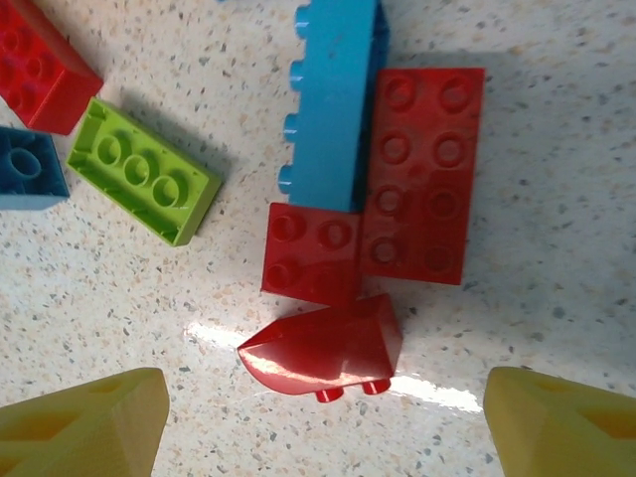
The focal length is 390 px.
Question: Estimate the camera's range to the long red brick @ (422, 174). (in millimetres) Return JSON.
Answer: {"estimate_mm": 116}

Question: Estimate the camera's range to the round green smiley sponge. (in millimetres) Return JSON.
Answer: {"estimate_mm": null}

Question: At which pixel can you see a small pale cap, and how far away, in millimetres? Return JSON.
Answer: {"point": null, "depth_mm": null}

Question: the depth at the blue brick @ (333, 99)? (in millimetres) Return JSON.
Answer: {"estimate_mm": 111}

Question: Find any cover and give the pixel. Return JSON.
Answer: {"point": null}

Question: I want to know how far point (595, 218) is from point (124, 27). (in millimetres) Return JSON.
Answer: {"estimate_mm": 195}

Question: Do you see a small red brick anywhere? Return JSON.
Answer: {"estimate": true}

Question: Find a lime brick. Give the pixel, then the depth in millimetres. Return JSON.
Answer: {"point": [144, 184], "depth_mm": 154}

